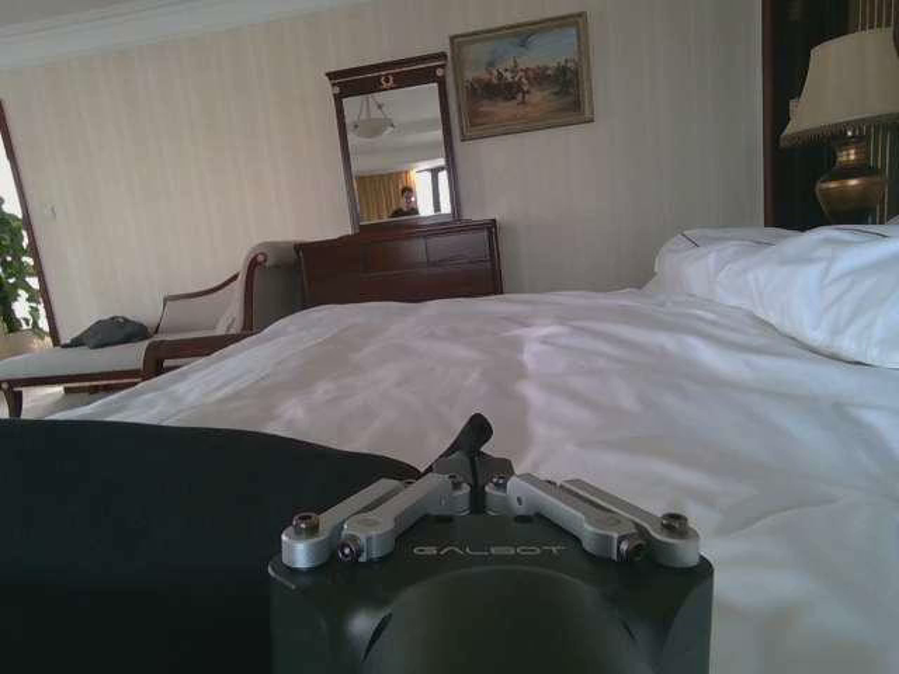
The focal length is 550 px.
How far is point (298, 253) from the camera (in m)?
3.184
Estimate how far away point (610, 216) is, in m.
3.362
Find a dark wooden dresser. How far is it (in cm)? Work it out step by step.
Pixel: (395, 263)
Opposite edges: (302, 271), (498, 256)
Apparent size = √((498 - 302)² + (271 - 256)²) = 197 px
Actual size ≈ 113.3 cm
Distance from the camera = focal length · actual size / apparent size = 550 · 113.3 / 197 = 316.3 cm
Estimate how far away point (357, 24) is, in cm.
333.0
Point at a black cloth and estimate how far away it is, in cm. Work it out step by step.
Pixel: (114, 330)
Opposite edges: (73, 337), (144, 325)
Apparent size = √((144 - 73)² + (337 - 325)²) = 72 px
Actual size ≈ 46.8 cm
Distance from the camera = focal length · actual size / apparent size = 550 · 46.8 / 72 = 357.5 cm
